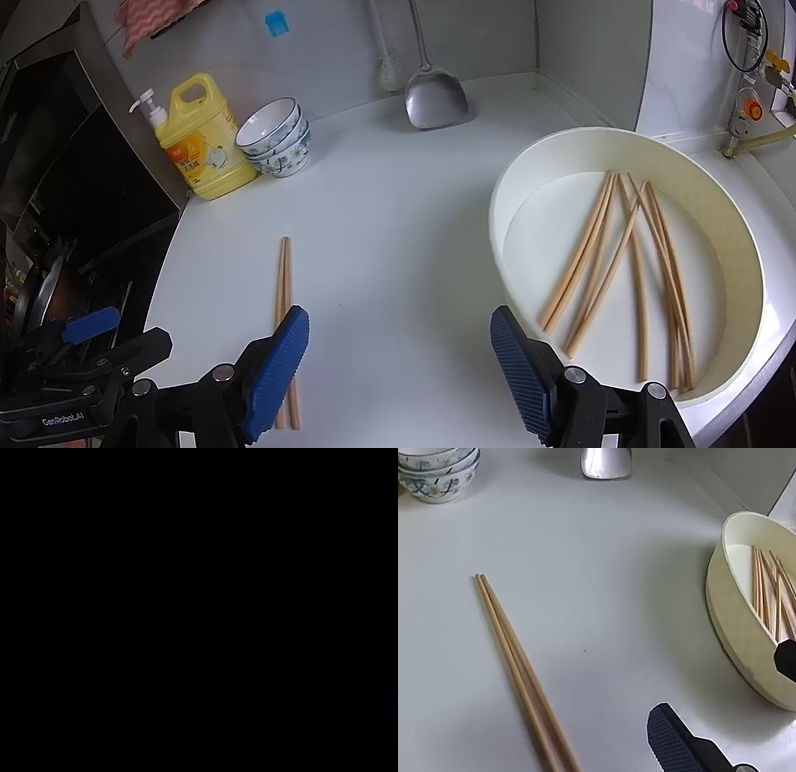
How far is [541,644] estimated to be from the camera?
11.71 inches

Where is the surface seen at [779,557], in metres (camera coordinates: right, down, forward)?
(0.319, -0.088, 0.473)

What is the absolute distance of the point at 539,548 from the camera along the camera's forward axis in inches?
14.53

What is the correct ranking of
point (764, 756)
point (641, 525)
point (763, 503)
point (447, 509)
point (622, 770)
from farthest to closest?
1. point (763, 503)
2. point (641, 525)
3. point (447, 509)
4. point (764, 756)
5. point (622, 770)

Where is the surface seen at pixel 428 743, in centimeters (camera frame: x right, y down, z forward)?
(-13.1, 11.0, 21.2)

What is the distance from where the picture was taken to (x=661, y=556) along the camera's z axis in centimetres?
42.5

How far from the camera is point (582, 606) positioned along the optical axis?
337mm

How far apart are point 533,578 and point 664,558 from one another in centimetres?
18.6

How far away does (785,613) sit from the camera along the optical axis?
0.40 metres

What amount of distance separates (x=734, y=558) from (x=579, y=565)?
236 millimetres

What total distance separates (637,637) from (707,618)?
11.0cm

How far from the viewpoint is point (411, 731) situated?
0.21 metres

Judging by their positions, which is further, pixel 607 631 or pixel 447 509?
pixel 447 509

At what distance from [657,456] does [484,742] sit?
62.1 centimetres

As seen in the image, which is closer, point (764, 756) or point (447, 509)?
point (764, 756)

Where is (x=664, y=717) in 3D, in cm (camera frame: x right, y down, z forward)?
(2.5, 3.7, 10.6)

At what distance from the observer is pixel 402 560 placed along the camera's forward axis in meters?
0.30

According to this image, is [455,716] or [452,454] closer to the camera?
[455,716]

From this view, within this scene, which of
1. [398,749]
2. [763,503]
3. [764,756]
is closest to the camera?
[398,749]

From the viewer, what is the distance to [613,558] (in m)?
0.40

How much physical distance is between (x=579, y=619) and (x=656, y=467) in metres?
0.43

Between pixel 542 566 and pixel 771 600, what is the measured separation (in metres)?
0.32

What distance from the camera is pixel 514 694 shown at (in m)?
0.26
